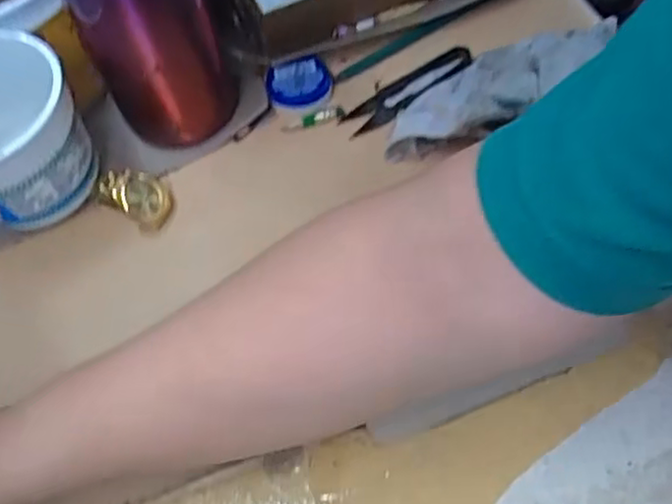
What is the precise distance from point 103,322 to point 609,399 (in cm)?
25.6

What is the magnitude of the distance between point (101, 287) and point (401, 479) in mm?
193

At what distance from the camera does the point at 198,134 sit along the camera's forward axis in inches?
17.18

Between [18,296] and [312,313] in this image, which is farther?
[18,296]

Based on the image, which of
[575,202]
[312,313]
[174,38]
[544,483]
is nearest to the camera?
[575,202]

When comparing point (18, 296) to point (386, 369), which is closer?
point (386, 369)

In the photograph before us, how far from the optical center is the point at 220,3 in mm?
455

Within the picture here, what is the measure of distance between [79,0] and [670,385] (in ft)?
1.153

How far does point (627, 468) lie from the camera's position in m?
0.301

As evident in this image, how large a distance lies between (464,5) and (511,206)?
284 millimetres

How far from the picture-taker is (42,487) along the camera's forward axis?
0.908 ft

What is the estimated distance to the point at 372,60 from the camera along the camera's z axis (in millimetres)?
469

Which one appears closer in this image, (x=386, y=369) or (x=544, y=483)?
(x=386, y=369)

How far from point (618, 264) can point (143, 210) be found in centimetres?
27.1

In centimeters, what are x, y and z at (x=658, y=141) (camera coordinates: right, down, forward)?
(9.6, -3.3, 20.0)

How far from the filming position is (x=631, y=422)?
31.0cm

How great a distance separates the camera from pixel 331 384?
263mm

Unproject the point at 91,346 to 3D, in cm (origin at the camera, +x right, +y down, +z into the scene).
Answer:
(-12.4, 4.9, 35.9)

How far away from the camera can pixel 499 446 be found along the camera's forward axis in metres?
0.313

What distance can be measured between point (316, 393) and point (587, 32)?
30.8 cm

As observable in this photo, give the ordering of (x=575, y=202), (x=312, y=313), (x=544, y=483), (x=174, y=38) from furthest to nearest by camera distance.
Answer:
(x=174, y=38) → (x=544, y=483) → (x=312, y=313) → (x=575, y=202)

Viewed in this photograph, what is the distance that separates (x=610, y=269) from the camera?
0.743ft

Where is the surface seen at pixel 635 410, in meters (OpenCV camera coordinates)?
(0.139, 0.074, 0.312)
